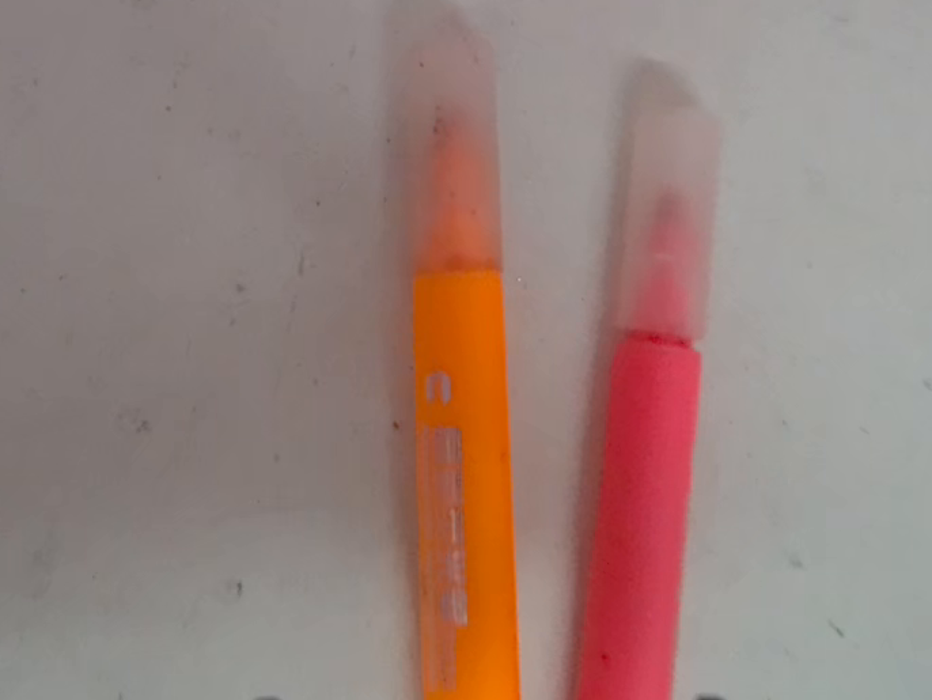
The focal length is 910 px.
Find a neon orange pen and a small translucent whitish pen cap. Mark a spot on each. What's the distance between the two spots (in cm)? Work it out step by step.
Neon orange pen: pixel (465, 475), depth ≈ 14.2 cm
Small translucent whitish pen cap: pixel (663, 276), depth ≈ 15.7 cm
Offset across the image ≈ 4.4 cm
Depth offset = 15.7 - 14.2 = 1.5 cm
Straight-line distance = √(offset across the image² + depth offset²) = √(4.4² + 1.5²) = 4.6 cm
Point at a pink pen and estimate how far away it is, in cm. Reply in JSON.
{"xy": [636, 559], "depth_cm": 14.7}
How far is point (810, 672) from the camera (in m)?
0.16
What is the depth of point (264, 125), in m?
0.15
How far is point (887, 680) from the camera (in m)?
0.16
